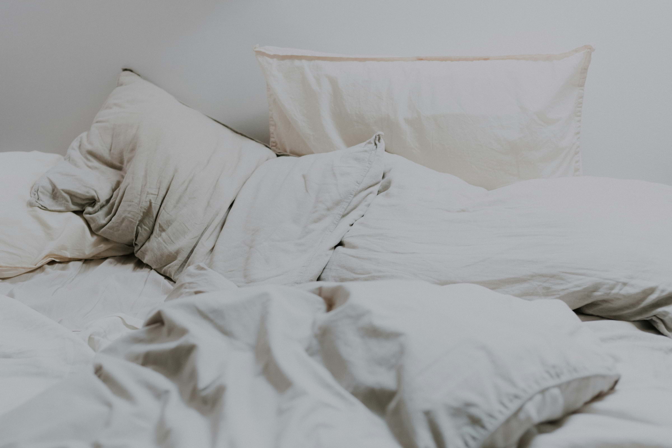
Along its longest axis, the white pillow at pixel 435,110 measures 2 ft.
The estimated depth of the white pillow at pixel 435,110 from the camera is 4 ft.
